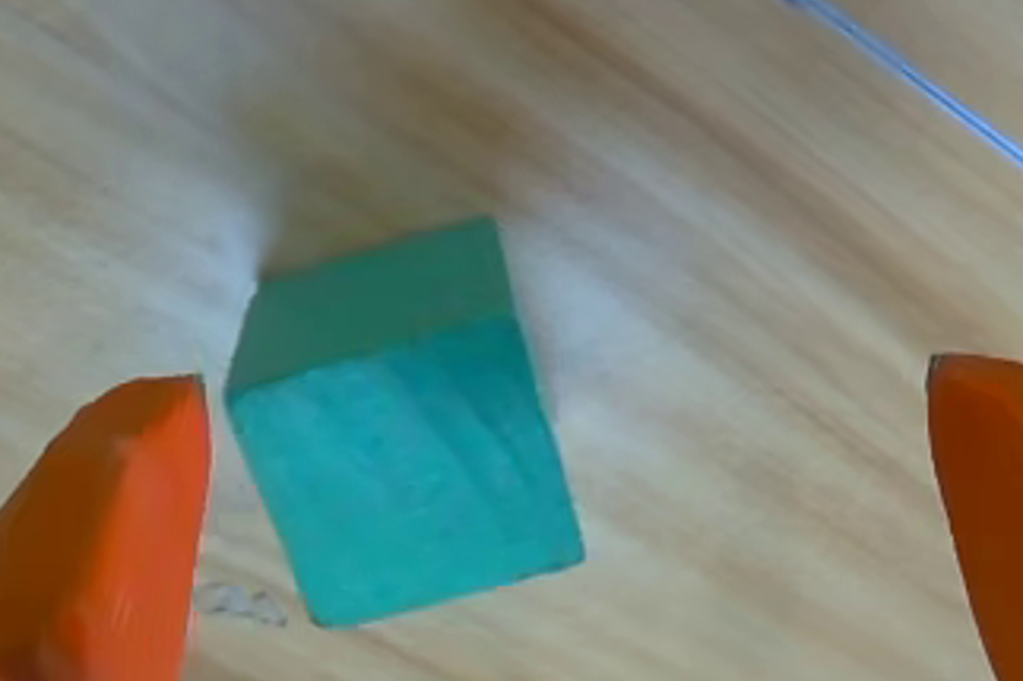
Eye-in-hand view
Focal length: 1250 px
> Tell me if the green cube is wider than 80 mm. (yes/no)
no
